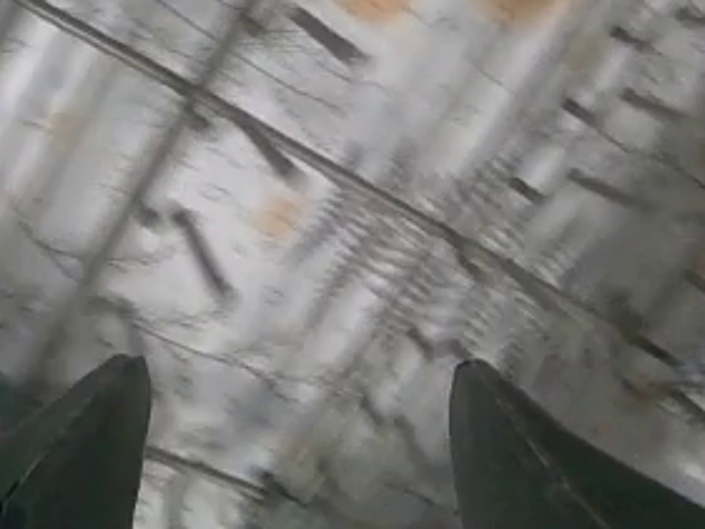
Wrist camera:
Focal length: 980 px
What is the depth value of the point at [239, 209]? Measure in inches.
roughly 13.0 inches

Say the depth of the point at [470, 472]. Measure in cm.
roughly 13.8 centimeters

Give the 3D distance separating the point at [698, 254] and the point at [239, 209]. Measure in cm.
roughly 18.8 centimeters

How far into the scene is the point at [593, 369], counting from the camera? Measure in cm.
roughly 40.1 centimeters

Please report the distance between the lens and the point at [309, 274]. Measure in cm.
roughly 34.7 centimeters

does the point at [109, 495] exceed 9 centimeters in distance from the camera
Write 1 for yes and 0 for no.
1

